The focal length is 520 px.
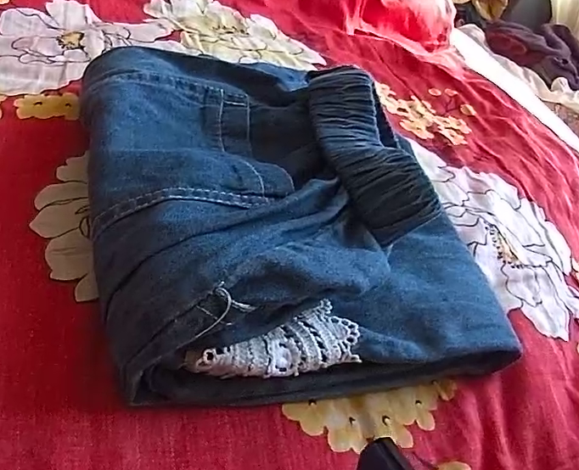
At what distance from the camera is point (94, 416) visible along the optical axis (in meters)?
0.158

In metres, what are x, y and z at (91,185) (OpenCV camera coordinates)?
(-0.076, -0.021, 0.193)

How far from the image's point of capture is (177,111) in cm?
23.8

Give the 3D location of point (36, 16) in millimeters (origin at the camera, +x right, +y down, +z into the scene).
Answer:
(-186, -180, 353)

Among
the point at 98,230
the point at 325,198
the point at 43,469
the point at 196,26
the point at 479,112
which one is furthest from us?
the point at 479,112

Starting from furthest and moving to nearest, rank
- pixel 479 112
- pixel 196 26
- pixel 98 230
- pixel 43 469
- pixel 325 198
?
pixel 479 112 > pixel 196 26 > pixel 325 198 > pixel 98 230 > pixel 43 469

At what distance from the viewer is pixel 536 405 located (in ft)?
0.740

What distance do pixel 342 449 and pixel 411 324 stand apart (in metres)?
0.059

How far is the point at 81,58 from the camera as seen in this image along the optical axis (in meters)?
0.328

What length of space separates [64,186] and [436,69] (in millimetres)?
419

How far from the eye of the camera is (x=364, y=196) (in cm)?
20.4

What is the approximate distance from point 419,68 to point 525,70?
1.202 metres

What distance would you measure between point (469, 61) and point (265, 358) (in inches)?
23.72

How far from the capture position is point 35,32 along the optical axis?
1.115ft

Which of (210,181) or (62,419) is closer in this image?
(62,419)

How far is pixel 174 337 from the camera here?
0.147m

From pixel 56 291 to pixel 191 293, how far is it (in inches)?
2.77

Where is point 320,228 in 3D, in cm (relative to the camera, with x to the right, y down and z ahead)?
(1.1, -0.2, 18.8)

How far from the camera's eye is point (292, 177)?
8.94 inches

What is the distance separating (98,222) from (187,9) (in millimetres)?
344

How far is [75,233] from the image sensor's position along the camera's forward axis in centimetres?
20.7

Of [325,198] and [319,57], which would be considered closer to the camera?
[325,198]

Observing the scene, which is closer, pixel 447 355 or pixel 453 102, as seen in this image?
pixel 447 355
